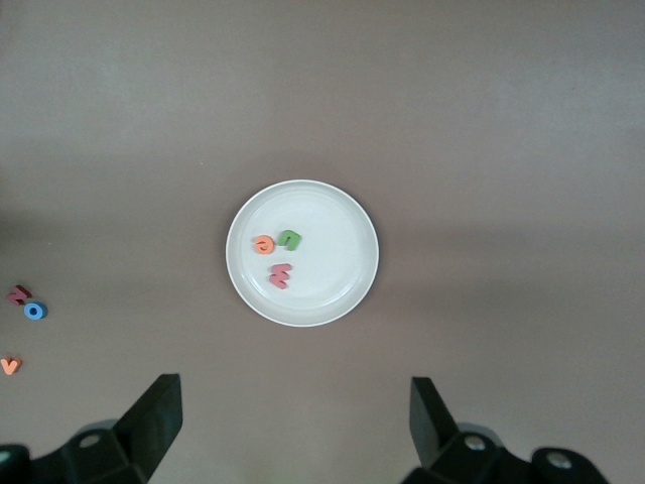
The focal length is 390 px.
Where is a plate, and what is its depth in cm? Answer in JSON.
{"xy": [328, 274], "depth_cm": 53.4}
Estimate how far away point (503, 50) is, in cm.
47.4
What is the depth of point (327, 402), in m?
0.59
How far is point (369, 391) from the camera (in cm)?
58.1
